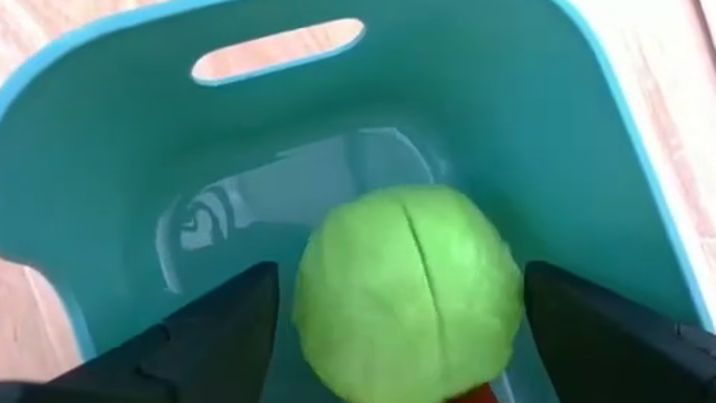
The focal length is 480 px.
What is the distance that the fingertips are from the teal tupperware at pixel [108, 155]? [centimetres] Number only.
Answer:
6.8
